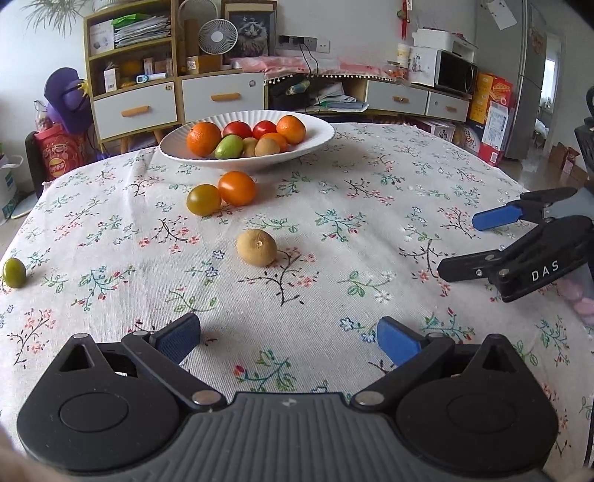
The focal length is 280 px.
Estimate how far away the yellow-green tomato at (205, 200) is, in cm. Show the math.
Actual span ≈ 3.1 cm
Endpoints: (186, 200), (221, 200)
Span in the image = 221 - 186 = 35 px
Depth = focal length × actual span / span in the image = 280 × 3.1 / 35 = 24.8 cm
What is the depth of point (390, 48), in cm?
130.9
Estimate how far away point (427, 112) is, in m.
1.412
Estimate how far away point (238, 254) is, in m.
0.201
